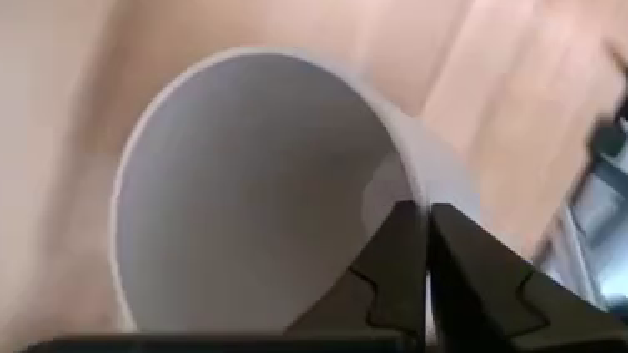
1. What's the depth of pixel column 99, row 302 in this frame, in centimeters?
19.7 centimetres
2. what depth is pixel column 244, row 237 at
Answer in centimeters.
15.2 centimetres
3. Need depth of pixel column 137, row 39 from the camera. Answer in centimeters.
15.9 centimetres
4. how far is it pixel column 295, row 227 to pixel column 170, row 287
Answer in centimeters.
4.2 centimetres
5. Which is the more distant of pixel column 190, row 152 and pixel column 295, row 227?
pixel column 295, row 227
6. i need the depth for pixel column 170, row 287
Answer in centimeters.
13.4 centimetres
